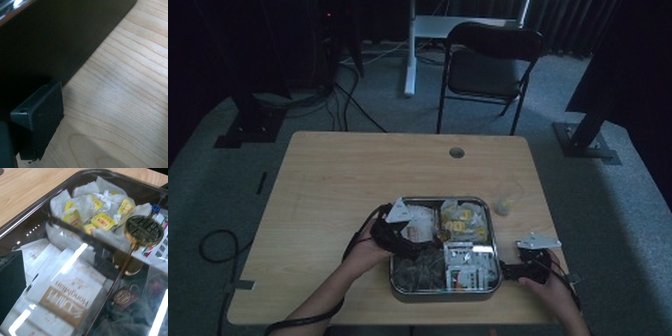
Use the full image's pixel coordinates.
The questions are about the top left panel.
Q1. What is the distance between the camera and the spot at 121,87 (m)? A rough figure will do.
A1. 0.11 meters

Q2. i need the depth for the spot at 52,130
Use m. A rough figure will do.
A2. 0.08 meters

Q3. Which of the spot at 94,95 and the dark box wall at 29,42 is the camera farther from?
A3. the spot at 94,95

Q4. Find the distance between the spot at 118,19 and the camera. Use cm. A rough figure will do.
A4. 13 centimeters

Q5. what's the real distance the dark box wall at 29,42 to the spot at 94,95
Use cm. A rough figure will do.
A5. 6 centimeters

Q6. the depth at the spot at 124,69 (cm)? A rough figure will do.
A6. 11 centimeters

